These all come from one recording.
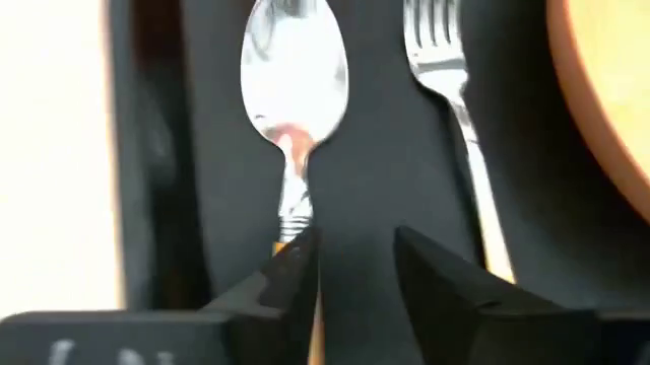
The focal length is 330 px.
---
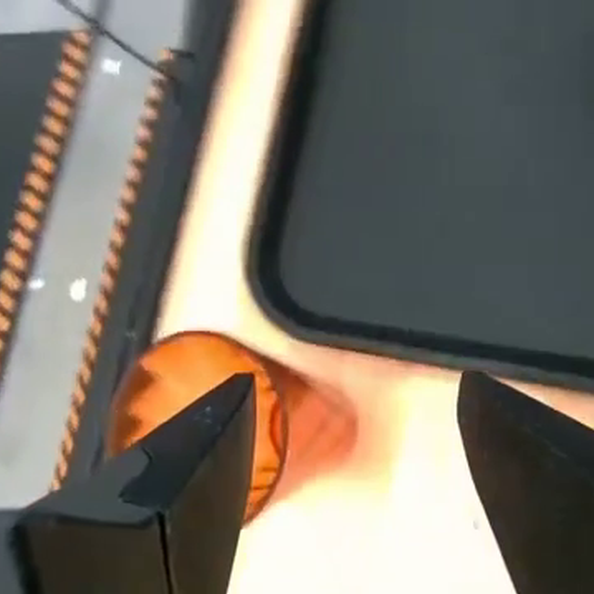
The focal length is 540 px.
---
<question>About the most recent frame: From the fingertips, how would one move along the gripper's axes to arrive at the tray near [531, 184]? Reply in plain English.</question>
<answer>It's 12.9 cm right, 0.9 cm up and 26.4 cm forward.</answer>
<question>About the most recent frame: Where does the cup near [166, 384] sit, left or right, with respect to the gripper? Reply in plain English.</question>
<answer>Should be left.</answer>
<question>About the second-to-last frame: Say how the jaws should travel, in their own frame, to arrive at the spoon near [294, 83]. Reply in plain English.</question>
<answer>2.4 cm left, 4.9 cm up and 4.3 cm forward from the fingertips.</answer>
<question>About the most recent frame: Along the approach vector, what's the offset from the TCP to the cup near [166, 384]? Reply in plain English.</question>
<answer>It's 12.7 cm.</answer>
